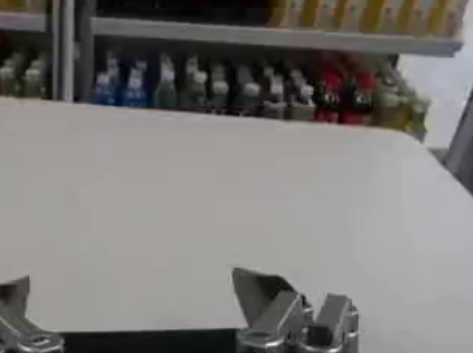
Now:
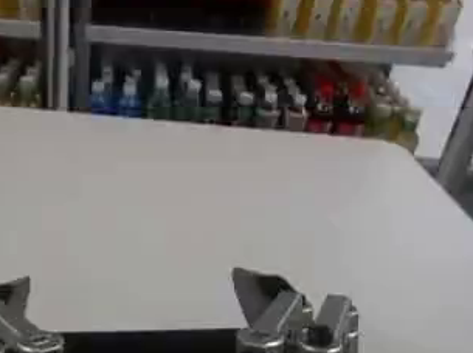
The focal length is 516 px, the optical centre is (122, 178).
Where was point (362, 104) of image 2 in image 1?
[369, 94]
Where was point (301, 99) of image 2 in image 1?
[308, 90]
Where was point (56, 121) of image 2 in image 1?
[59, 113]
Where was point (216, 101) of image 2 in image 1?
[222, 92]
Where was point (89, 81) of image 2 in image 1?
[94, 74]
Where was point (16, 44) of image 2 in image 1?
[20, 37]
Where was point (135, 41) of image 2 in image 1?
[140, 33]
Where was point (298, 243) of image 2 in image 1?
[308, 232]
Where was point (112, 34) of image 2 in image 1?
[117, 27]
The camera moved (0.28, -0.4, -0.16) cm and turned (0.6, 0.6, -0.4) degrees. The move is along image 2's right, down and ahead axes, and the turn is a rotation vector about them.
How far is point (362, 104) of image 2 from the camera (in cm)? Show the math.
In image 1: (369, 94)
Lens distortion: small
Without the rotation = (369, 94) rotated by (-0.6, -0.6, 0.4) degrees = (363, 102)
Shift in y = 102 - 104 = -2 px, too small to triangulate
Estimated depth ≈ 131.2 cm
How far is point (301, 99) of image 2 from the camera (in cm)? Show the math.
In image 1: (308, 90)
Lens distortion: small
Without the rotation = (308, 90) rotated by (-0.6, -0.6, 0.4) degrees = (302, 97)
Shift in y = 97 - 99 = -2 px, too small to triangulate
Estimated depth ≈ 131.5 cm
